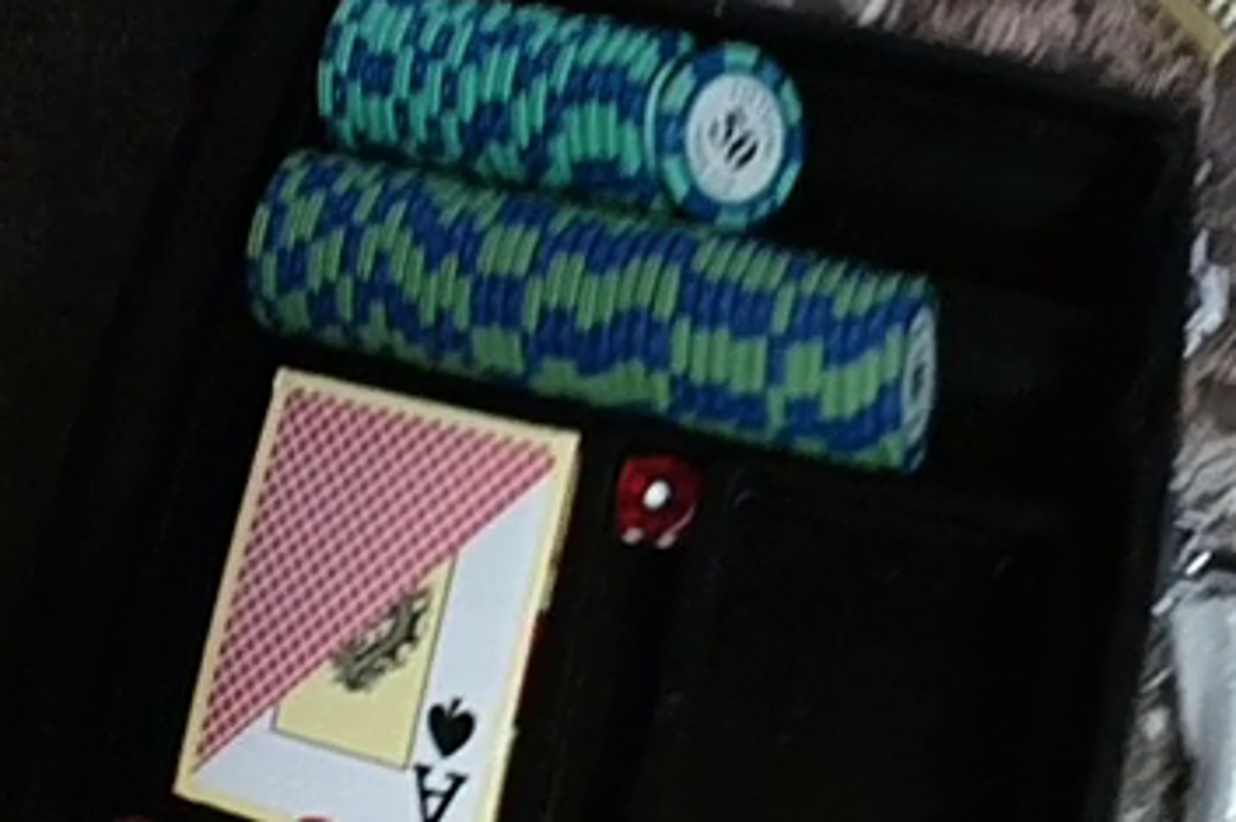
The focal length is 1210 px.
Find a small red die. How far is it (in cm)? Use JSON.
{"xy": [663, 487], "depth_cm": 23.9}
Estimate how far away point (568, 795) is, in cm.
23.1
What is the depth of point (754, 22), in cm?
25.8
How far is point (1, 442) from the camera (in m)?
0.198
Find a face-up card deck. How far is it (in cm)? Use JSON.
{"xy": [390, 571], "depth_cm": 22.4}
